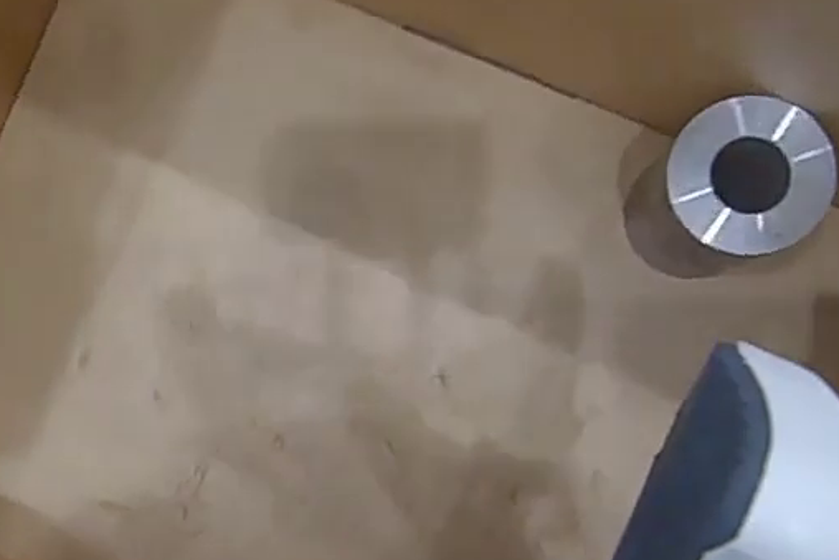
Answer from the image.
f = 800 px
<question>how wide the metal cylinder at x=748, y=177 is? No need to be exact.</question>
<answer>~4 centimeters</answer>
<question>How much does the metal cylinder at x=748, y=177 measure along its longest side? No need to be exact.</question>
<answer>~6 centimeters</answer>
<question>How far away from the viewer does the metal cylinder at x=748, y=177 sit? No need to be exact.</question>
<answer>~20 centimeters</answer>
